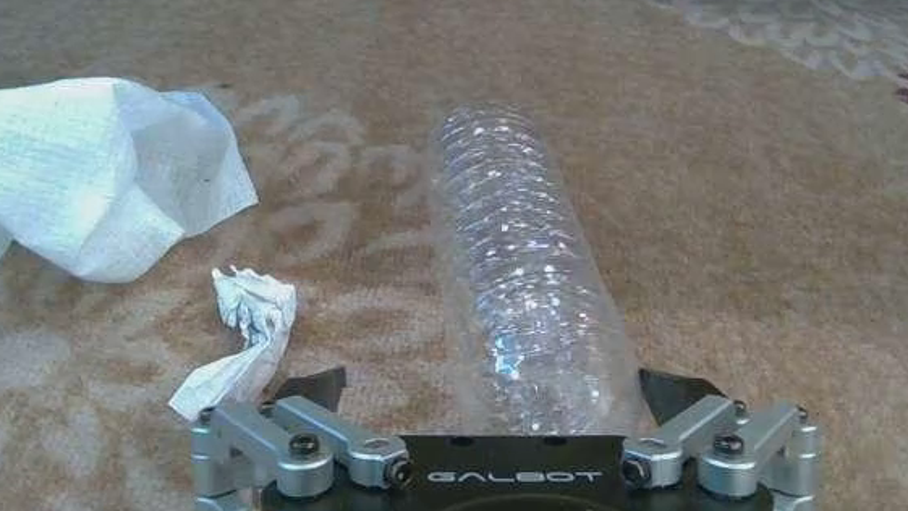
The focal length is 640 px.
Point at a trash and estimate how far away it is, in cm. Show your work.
Location: (89, 170)
Opposite edges: (100, 78), (105, 280)
Size in the image = √((105 - 100)² + (280 - 78)²) = 202 px
Physical size ≈ 8.7 cm
Distance = focal length × physical size / size in the image = 640 × 8.7 / 202 = 27.6 cm
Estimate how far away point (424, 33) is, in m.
0.49
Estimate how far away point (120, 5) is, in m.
0.47
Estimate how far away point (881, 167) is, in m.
0.42
